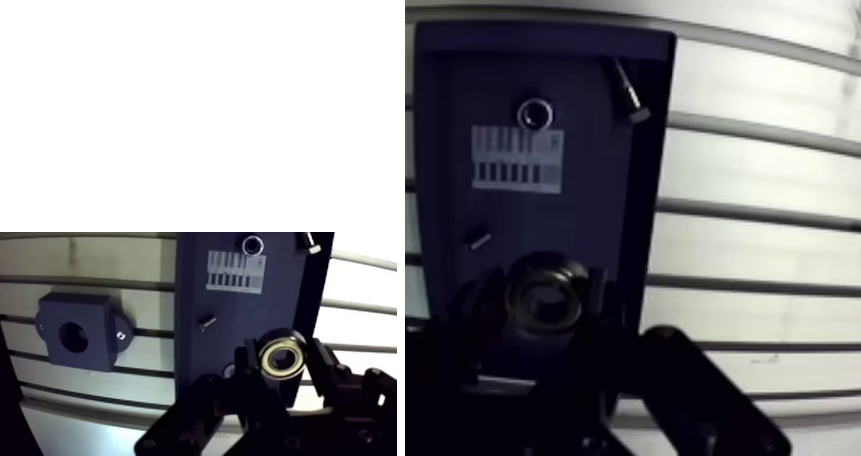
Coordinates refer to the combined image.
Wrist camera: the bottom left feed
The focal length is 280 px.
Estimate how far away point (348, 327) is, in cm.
28.3
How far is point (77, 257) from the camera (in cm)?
23.4
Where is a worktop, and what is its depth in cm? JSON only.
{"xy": [376, 328], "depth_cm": 28.6}
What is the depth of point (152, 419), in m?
0.33
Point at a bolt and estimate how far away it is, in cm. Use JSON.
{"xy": [306, 235], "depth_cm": 22.2}
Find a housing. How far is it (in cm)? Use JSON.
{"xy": [94, 324], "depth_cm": 23.9}
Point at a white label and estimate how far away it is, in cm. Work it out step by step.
Location: (232, 270)
Edge pixels: (207, 270), (264, 274)
Apparent size = √((264 - 207)² + (274 - 270)²) = 57 px
Actual size ≈ 5.1 cm
Depth = focal length · actual size / apparent size = 280 · 5.1 / 57 = 25.1 cm
